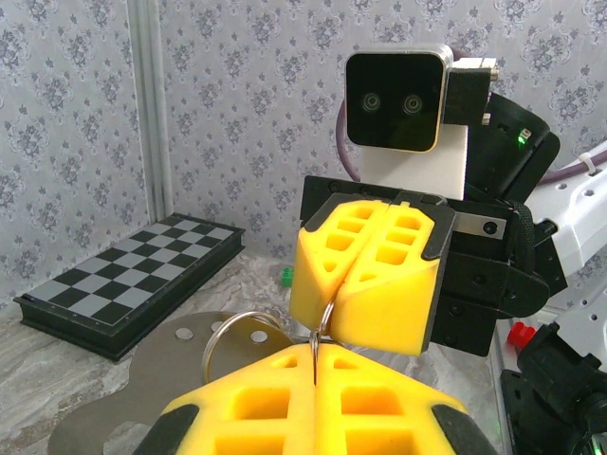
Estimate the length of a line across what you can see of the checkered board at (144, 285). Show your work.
Physical span ≈ 35.8 cm
Edge pixels: (55, 334), (242, 232)
Apparent span = sqrt((242 - 55)^2 + (334 - 232)^2) = 213 px
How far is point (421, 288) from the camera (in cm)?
11.7
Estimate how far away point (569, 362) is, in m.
0.37
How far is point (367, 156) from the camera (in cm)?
18.2
